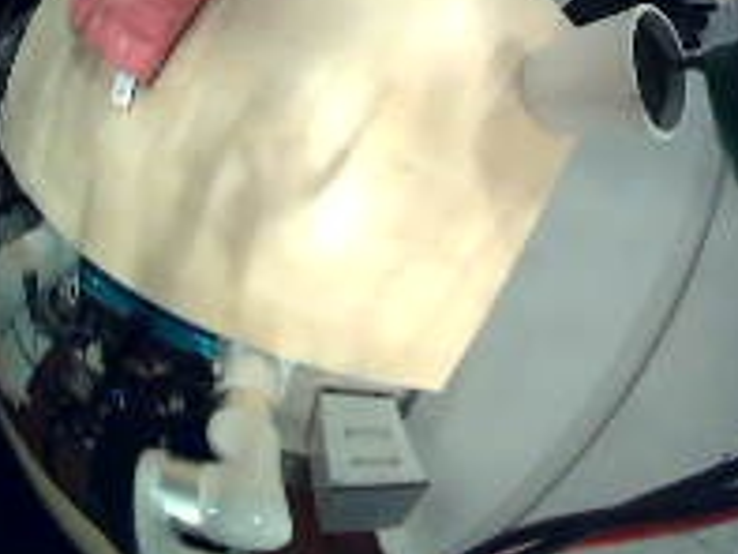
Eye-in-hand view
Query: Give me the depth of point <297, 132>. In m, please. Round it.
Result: I'd say 0.34 metres.
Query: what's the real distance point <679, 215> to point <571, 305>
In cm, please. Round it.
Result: I get 43 centimetres.
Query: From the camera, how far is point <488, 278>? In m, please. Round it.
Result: I'd say 0.47 metres.
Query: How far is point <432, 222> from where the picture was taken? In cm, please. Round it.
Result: Maybe 41 centimetres.
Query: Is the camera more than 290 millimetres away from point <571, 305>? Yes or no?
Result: Yes.
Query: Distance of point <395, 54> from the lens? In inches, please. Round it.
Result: Around 12 inches.
